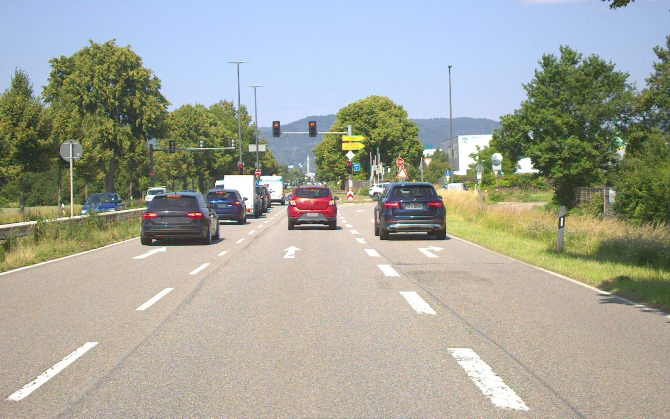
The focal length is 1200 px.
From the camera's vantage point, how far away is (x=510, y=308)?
14.8 m

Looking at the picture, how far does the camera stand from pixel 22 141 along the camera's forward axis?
245ft

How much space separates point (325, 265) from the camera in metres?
22.6

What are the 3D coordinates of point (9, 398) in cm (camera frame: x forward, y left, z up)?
(844, 228, -135)

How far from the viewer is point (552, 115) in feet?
212

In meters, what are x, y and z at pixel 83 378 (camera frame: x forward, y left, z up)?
(9.35, 1.95, -1.35)

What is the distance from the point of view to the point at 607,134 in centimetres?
6486

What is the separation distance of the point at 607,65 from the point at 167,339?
57.0 meters

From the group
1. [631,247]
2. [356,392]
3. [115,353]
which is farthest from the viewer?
[631,247]

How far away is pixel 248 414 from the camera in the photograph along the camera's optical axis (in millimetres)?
7969

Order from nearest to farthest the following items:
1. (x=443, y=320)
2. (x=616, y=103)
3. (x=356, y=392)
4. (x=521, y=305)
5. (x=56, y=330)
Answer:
(x=356, y=392), (x=56, y=330), (x=443, y=320), (x=521, y=305), (x=616, y=103)

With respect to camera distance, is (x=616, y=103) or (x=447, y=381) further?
(x=616, y=103)

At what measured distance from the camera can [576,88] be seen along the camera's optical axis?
65.3 m

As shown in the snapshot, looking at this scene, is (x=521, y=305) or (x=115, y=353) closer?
(x=115, y=353)

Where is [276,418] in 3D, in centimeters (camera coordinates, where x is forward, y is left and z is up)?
(778, 37, -138)

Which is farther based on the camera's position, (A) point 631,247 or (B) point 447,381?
(A) point 631,247

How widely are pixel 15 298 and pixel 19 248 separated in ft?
28.2

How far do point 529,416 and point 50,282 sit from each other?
12041 mm

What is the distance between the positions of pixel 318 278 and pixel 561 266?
485cm

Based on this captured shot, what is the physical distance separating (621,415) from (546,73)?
2336 inches

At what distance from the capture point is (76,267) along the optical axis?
22.2 m

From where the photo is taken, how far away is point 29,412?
8.00 metres

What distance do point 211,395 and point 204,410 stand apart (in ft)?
1.87
